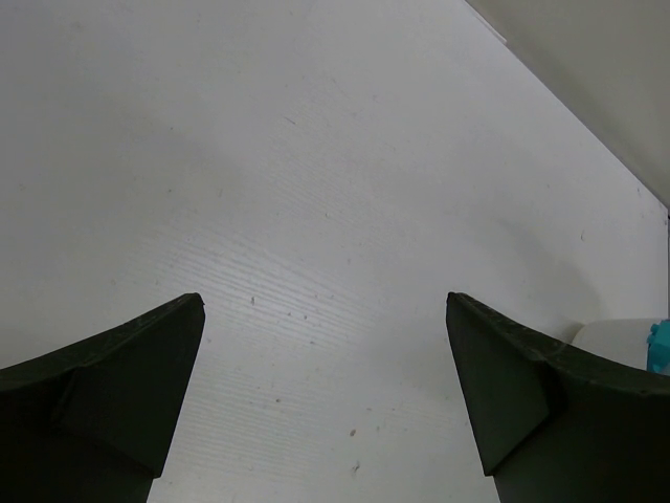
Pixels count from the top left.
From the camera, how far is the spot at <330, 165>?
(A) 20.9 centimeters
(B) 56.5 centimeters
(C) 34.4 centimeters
C

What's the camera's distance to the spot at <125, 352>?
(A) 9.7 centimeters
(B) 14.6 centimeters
A

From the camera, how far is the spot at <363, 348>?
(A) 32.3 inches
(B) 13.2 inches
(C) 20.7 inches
B

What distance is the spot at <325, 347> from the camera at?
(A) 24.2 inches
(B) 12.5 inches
B

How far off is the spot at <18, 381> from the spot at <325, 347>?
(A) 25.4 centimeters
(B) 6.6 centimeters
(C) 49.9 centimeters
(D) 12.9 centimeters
A

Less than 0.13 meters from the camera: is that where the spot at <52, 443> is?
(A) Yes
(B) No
A

